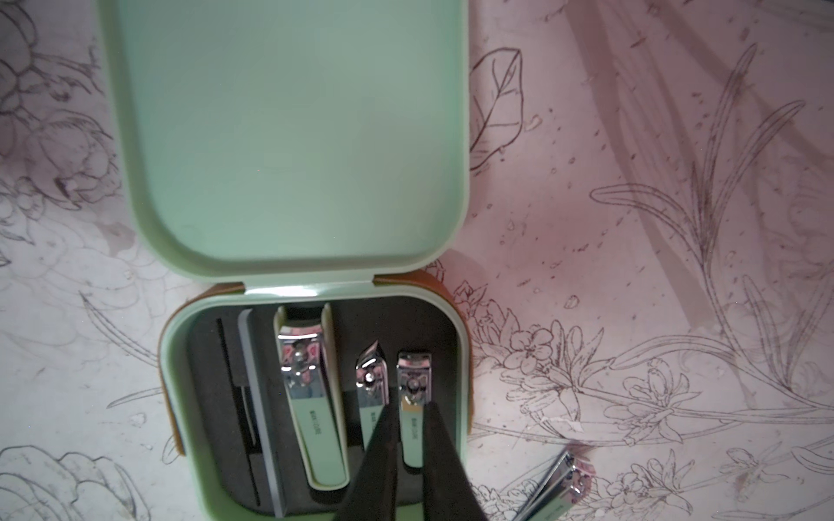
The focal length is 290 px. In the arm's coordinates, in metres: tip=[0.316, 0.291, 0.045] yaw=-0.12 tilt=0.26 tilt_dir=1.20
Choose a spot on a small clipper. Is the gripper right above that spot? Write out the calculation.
Small clipper: at (415, 375)
Where the gripper would land: (409, 385)
Gap right in the picture ≈ 0.003 m
Gap up in the picture ≈ 0.003 m
Picture right, in the arm's axes = (cos(yaw), sin(yaw)) = (cos(-0.12), sin(-0.12)) = (0.993, -0.120)
Picture up, in the arm's axes = (-sin(yaw), cos(yaw)) = (0.120, 0.993)
Move = gap right · picture right + gap up · picture up = 0.003 · (0.993, -0.120) + 0.003 · (0.120, 0.993) = (0.003, 0.003) m
New position = tip + move = (0.316, 0.291) + (0.003, 0.003) = (0.319, 0.294) m
Distance to move = √(0.003² + 0.003²) = 0.004 m
Lined up (within 0.02 m)? 0.004 < 0.02, so yes
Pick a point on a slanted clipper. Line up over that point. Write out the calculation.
Slanted clipper: at (373, 383)
Where the gripper would land: (409, 385)
Gap right in the picture ≈ -0.014 m
Gap up in the picture ≈ 0.000 m
Picture right, in the arm's axes = (cos(yaw), sin(yaw)) = (cos(-0.12), sin(-0.12)) = (0.993, -0.120)
Picture up, in the arm's axes = (-sin(yaw), cos(yaw)) = (0.120, 0.993)
Move = gap right · picture right + gap up · picture up = -0.014 · (0.993, -0.120) + 0.000 · (0.120, 0.993) = (-0.014, 0.002) m
New position = tip + move = (0.316, 0.291) + (-0.014, 0.002) = (0.302, 0.293) m
Distance to move = √((-0.014)² + 0.002²) = 0.014 m
Lined up to begin with (within 0.02 m)? 0.014 < 0.02, so yes
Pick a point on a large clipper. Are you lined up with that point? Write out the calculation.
Large clipper: at (312, 407)
Where the gripper would land: (409, 385)
Gap right in the picture ≈ -0.036 m
Gap up in the picture ≈ -0.005 m
Picture right, in the arm's axes = (cos(yaw), sin(yaw)) = (cos(-0.12), sin(-0.12)) = (0.993, -0.120)
Picture up, in the arm's axes = (-sin(yaw), cos(yaw)) = (0.120, 0.993)
Move = gap right · picture right + gap up · picture up = -0.036 · (0.993, -0.120) + (-0.005) · (0.120, 0.993) = (-0.036, -0.001) m
New position = tip + move = (0.316, 0.291) + (-0.036, -0.001) = (0.280, 0.290) m
Distance to move = √((-0.036)² + (-0.001)²) = 0.036 m
Lined up (within 0.02 m)? 0.036 ≥ 0.02, so no
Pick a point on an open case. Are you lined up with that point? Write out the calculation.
Open case: at (173, 397)
Where the gripper would land: (409, 385)
Gap right in the picture ≈ -0.084 m
Gap up in the picture ≈ 0.001 m
Picture right, in the arm's axes = (cos(yaw), sin(yaw)) = (cos(-0.12), sin(-0.12)) = (0.993, -0.120)
Picture up, in the arm's axes = (-sin(yaw), cos(yaw)) = (0.120, 0.993)
Move = gap right · picture right + gap up · picture up = -0.084 · (0.993, -0.120) + 0.001 · (0.120, 0.993) = (-0.083, 0.011) m
New position = tip + move = (0.316, 0.291) + (-0.083, 0.011) = (0.233, 0.302) m
Distance to move = √((-0.083)² + 0.011²) = 0.084 m
Lined up (within 0.02 m)? 0.084 ≥ 0.02, so no
